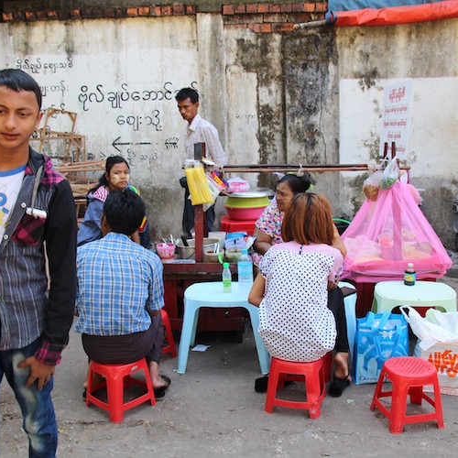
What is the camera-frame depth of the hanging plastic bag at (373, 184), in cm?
433.2
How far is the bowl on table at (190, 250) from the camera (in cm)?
451.2
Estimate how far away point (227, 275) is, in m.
3.86
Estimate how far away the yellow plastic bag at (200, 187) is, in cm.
408.6
